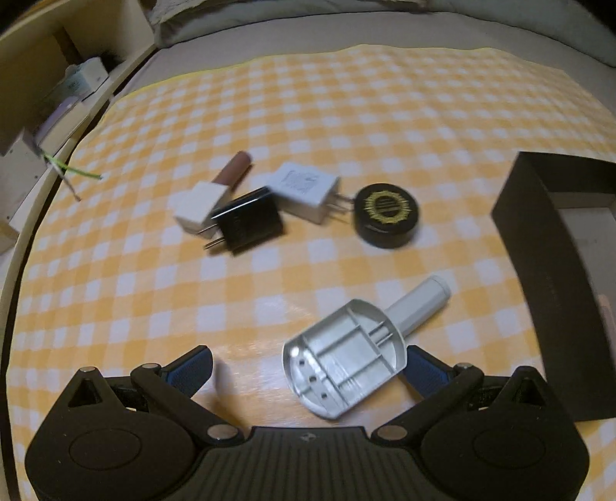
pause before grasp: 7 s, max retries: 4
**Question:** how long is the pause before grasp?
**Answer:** The pause before grasp is 7 s.

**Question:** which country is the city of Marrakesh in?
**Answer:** Morocco

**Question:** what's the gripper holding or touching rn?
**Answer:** No clear grip; grey handled object between the fingers, maybe touching the right one

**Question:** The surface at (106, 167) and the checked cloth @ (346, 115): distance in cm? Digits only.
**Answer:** 29.7

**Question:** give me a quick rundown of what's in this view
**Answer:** A black gripper with blue finger pads is over a yellow-and-white checked cloth, with a grey handled object between its fingers. Further back are a white and a black plug adapter, a round black item with a gold design, and a brown-and-white stick-like item. A dark open box sits at the right edge and a cream shelf with items is on the left.

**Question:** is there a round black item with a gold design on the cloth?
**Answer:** Yes, it's next to the white plug adapter.

